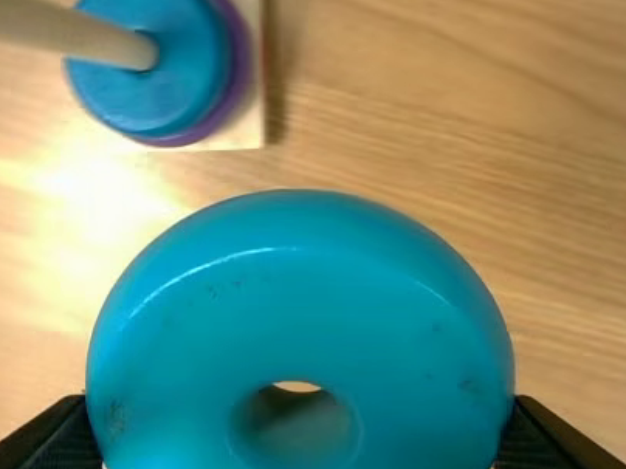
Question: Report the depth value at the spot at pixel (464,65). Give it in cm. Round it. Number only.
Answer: 28

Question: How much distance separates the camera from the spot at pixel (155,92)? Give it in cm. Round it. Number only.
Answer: 23

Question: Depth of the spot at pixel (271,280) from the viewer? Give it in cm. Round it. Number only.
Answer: 8

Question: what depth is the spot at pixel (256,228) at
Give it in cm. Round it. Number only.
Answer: 8

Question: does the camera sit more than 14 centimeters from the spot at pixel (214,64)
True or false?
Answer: true

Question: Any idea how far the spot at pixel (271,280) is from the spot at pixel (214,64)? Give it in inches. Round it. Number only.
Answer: 7

